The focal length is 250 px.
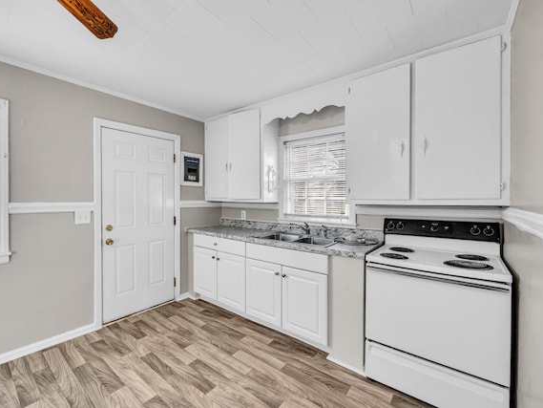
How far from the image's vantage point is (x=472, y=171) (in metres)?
1.76

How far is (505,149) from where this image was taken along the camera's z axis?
1.67 meters

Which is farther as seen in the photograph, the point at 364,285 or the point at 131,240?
the point at 131,240

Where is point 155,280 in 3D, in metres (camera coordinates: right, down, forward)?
(-1.42, 0.93, 3.03)

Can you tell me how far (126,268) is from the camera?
2.78 m

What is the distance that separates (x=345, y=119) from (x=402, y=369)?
76.6 inches

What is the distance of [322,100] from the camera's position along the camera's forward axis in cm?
248

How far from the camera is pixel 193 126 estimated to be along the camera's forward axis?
3415 mm

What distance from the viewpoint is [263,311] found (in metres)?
2.52

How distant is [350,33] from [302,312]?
2.20 metres

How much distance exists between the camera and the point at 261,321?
2590mm

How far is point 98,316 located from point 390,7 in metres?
3.53

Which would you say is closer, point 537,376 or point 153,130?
point 537,376

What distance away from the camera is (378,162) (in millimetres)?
2117

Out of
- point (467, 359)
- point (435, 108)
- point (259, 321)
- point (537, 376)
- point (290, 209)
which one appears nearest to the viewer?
point (537, 376)

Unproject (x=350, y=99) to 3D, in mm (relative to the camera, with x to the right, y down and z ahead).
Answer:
(690, -911, 2235)

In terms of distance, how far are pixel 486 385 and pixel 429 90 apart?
191cm

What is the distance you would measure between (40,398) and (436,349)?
2.61 m

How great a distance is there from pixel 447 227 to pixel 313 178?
4.45 feet

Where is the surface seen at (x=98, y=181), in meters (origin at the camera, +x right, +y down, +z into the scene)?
(-1.76, -0.23, 2.53)

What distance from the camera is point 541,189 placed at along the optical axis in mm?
1049

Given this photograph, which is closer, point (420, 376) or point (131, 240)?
point (420, 376)

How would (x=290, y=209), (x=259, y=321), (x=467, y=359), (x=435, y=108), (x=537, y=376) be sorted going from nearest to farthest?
(x=537, y=376)
(x=467, y=359)
(x=435, y=108)
(x=259, y=321)
(x=290, y=209)
